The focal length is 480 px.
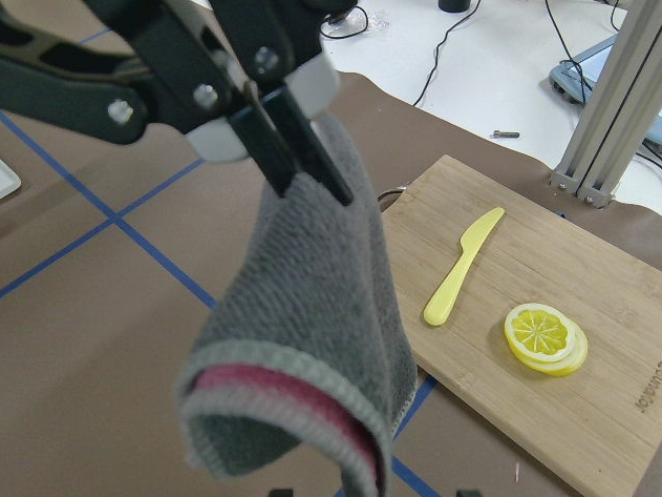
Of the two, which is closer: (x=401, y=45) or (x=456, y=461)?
(x=456, y=461)

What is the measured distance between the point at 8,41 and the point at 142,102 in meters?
0.03

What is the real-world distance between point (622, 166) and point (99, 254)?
1.893 feet

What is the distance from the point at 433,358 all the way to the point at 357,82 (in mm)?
461

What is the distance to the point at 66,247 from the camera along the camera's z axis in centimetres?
55.6

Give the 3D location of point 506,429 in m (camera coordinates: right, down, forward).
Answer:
(0.146, 0.150, 0.402)

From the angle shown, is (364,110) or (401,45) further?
(401,45)

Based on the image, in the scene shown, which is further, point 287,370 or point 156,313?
point 156,313

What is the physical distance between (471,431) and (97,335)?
1.198 feet

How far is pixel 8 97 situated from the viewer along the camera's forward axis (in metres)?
0.12

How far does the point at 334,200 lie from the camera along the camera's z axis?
14.3 cm

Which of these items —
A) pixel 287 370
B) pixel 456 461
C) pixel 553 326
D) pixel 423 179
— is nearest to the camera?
pixel 287 370

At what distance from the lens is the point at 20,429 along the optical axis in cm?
42.8

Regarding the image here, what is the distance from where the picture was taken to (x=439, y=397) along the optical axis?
1.413ft

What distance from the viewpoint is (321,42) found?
12.3 cm

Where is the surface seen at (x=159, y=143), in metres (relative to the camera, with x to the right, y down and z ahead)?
(-0.234, -0.144, 0.664)

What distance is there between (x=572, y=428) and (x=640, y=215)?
28.2cm

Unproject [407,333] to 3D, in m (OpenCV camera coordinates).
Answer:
(0.072, 0.080, 0.454)

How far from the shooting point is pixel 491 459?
397 mm

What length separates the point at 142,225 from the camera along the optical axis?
57.2 cm

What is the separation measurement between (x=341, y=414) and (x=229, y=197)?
0.51m

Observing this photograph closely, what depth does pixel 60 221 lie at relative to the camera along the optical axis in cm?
58.1

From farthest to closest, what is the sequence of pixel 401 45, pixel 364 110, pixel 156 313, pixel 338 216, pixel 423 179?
pixel 401 45
pixel 364 110
pixel 423 179
pixel 156 313
pixel 338 216
